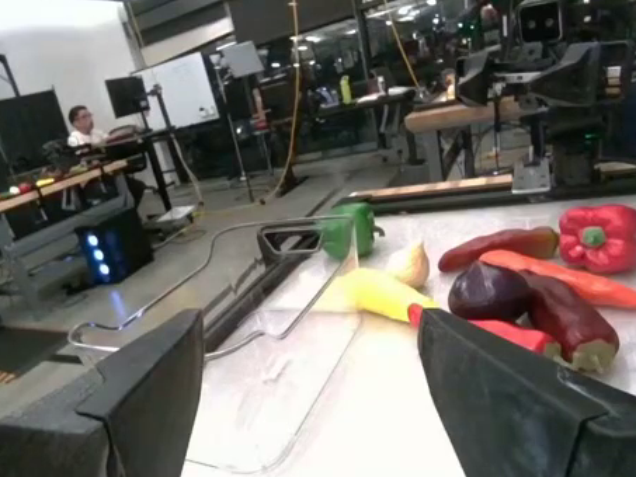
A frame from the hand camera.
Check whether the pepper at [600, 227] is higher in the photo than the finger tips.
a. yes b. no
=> a.
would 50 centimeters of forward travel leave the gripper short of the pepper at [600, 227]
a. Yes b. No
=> b.
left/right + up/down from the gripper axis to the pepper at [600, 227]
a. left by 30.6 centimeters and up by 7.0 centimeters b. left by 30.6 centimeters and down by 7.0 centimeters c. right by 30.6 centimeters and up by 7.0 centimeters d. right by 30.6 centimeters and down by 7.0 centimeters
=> d.
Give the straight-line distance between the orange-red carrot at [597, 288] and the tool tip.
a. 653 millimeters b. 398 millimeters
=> b.
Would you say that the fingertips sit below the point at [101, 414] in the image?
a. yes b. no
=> b.
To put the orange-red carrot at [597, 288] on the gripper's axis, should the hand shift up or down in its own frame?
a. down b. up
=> a.
